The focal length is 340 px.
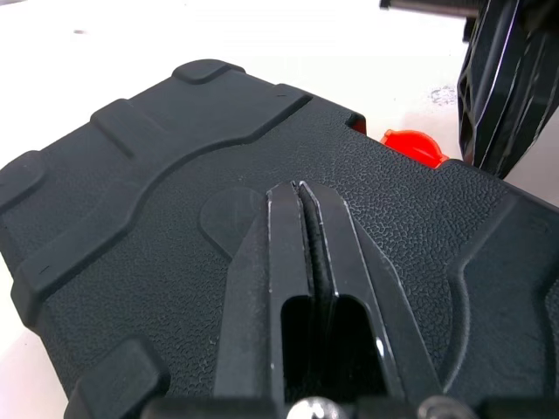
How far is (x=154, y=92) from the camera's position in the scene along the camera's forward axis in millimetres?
178

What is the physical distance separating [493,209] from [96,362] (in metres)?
0.122

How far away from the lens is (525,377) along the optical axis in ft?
0.263

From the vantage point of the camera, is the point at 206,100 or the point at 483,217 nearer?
the point at 483,217

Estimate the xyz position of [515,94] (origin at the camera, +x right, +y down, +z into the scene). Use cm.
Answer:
(7.6, -3.7, 10.9)

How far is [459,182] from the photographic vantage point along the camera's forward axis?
10.8cm

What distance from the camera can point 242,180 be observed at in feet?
0.413

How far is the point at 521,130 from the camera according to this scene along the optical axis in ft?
0.375

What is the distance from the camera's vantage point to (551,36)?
0.105 meters

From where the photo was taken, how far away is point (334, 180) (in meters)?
0.120

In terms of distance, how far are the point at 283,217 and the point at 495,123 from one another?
0.093 meters

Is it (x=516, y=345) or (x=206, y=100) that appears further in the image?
(x=206, y=100)

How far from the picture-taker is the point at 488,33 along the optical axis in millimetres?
115

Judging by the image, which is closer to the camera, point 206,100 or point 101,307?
point 101,307

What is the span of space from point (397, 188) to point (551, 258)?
45 mm

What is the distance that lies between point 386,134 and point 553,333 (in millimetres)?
96

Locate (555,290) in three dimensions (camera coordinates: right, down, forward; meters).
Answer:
(0.070, 0.021, 0.086)

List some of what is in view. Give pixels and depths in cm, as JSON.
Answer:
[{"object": "textured lid", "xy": [132, 201], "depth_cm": 12.7}]
